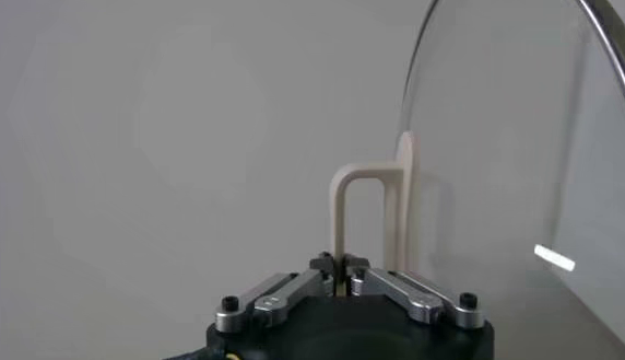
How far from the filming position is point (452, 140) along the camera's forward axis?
1.749ft

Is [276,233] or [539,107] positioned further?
[276,233]

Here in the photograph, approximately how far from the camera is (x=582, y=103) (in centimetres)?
48.2

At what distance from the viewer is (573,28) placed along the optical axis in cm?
47.5

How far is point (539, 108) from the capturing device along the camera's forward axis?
50.6 cm

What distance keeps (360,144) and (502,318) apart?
1.251 ft

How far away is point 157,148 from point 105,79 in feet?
0.435

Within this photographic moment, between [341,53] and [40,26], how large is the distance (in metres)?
0.469

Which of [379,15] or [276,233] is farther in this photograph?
[276,233]

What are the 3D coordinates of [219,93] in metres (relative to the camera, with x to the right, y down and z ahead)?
(-0.145, -0.134, 0.559)

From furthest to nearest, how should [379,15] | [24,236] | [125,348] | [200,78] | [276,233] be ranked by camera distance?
1. [125,348]
2. [24,236]
3. [276,233]
4. [200,78]
5. [379,15]

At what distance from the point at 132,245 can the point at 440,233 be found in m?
0.533

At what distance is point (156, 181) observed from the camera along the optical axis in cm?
60.8

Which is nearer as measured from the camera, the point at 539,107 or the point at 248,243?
the point at 539,107

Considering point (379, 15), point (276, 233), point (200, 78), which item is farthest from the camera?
point (276, 233)

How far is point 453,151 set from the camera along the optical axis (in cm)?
53.7

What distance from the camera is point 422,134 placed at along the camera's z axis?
1.763 feet

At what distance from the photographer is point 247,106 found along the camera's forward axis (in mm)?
559

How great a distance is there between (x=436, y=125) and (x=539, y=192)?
18.9 cm

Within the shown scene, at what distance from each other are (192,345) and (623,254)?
0.685 metres

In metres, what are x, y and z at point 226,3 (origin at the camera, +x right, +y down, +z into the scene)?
(-0.125, -0.256, 0.522)

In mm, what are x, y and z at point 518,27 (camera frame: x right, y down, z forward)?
(284, -209, 483)

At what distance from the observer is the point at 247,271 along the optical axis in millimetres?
637
